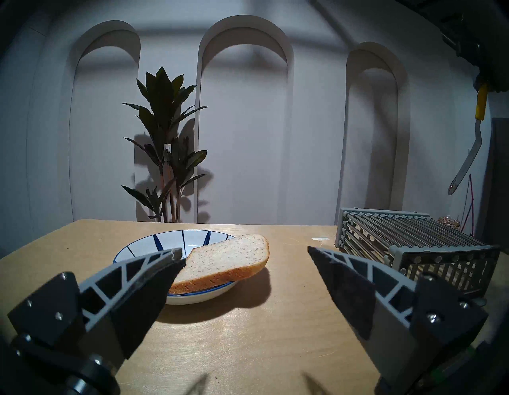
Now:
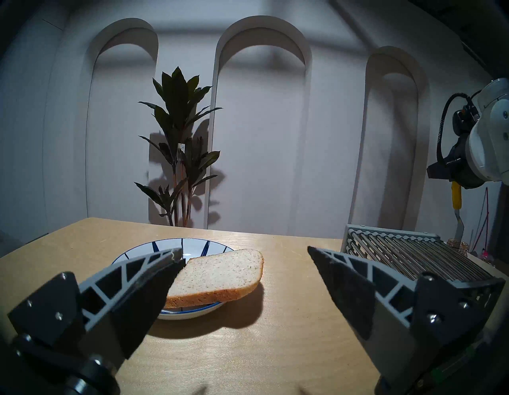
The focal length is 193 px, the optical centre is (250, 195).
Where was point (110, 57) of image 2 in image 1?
[92, 60]
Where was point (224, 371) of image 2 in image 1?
[245, 348]
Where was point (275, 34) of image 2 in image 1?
[257, 33]
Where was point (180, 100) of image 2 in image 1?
[164, 100]
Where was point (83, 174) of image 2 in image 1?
[68, 180]
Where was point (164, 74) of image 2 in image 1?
[148, 74]
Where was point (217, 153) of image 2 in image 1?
[204, 152]
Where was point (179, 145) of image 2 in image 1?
[165, 145]
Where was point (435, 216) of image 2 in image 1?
[419, 204]
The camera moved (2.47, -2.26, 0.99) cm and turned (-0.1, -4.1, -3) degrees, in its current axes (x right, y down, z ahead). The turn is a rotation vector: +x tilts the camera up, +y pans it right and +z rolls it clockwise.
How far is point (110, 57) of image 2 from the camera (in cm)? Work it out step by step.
Match in image 1: (92, 60)
Lens distortion: too large to triangulate
Estimated depth ≈ 154.0 cm
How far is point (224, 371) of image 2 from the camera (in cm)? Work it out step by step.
Match in image 1: (245, 348)
Lens distortion: too large to triangulate
Estimated depth ≈ 16.3 cm
